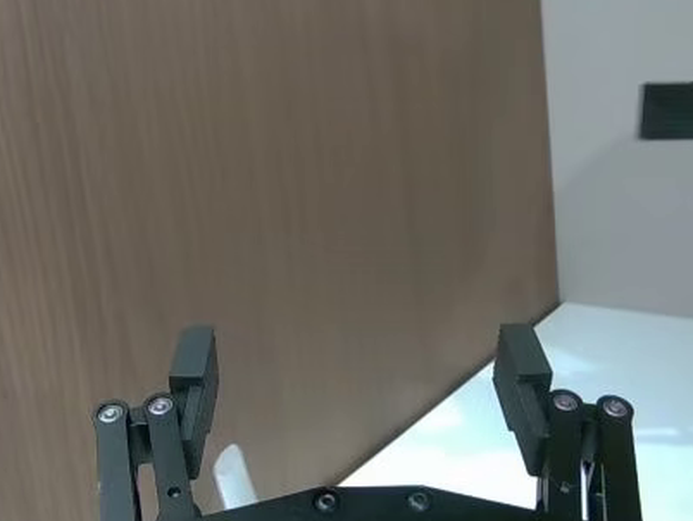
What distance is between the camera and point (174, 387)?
16.8 centimetres

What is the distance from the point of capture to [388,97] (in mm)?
533

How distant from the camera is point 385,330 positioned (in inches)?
22.01

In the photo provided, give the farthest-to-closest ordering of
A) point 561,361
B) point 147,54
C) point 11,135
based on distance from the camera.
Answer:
point 561,361 → point 147,54 → point 11,135

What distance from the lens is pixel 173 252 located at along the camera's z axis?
39.0cm

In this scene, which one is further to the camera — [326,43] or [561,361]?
[561,361]

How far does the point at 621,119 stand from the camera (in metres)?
0.72

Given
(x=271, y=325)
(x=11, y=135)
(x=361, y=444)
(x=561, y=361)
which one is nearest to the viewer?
(x=11, y=135)

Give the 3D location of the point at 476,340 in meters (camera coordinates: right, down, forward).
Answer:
(0.128, 0.078, 0.680)

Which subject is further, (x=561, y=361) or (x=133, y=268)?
(x=561, y=361)

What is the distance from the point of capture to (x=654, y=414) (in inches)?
22.40

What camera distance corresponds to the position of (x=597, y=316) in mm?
781

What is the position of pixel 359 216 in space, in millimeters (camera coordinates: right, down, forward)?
(10, -34, 520)

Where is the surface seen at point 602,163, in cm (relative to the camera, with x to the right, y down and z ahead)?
(28.4, -10.8, 75.0)

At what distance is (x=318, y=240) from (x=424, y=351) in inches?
7.03

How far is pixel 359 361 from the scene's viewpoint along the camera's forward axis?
1.759ft

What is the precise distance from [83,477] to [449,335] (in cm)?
36.4

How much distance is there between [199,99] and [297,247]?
127 millimetres

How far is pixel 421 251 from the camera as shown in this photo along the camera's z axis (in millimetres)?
590

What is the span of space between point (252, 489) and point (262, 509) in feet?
1.10

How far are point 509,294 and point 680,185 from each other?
0.691 ft

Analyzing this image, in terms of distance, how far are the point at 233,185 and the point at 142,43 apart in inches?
4.01

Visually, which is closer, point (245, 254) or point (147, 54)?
point (147, 54)
